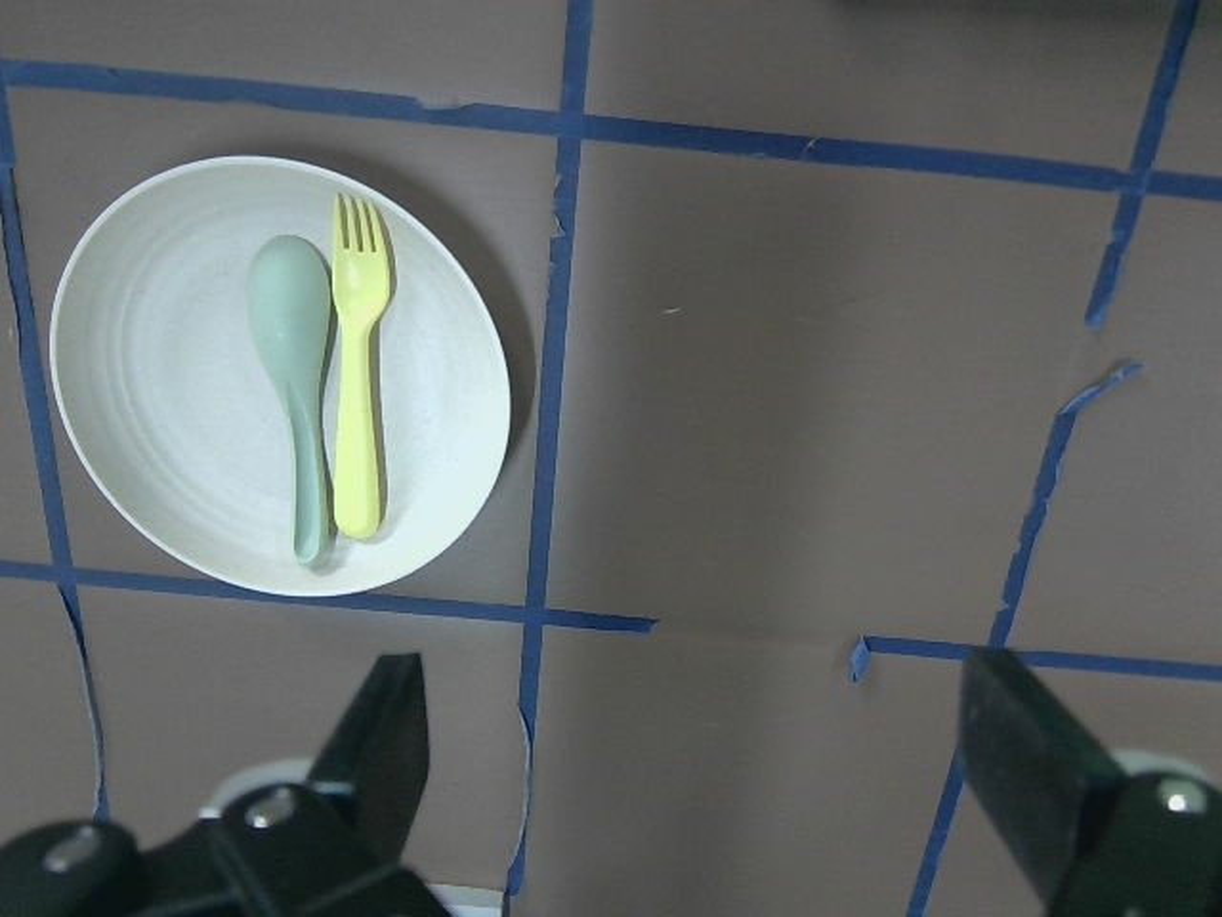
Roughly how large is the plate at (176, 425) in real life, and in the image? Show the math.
Real size ~ 19.8 cm
Edges: (109, 207), (448, 546)
Size in pixels = sqrt((448 - 109)**2 + (546 - 207)**2) = 479 px
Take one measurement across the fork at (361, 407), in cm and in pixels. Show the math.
Real size ~ 15.3 cm
Edges: (361, 199), (361, 537)
Size in pixels = 537 - 199 = 338 px
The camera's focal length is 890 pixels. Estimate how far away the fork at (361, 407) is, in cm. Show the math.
Distance from the camera = focal length * real size / size in pixels = 890 * 15.3 / 338 = 40.3 cm
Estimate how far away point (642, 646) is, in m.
0.459
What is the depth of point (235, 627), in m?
0.459
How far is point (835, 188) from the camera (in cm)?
37.6
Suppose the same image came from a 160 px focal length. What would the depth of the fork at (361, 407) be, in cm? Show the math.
Distance from the camera = focal length * real size / size in pixels = 160 * 15.3 / 338 = 7.2 cm
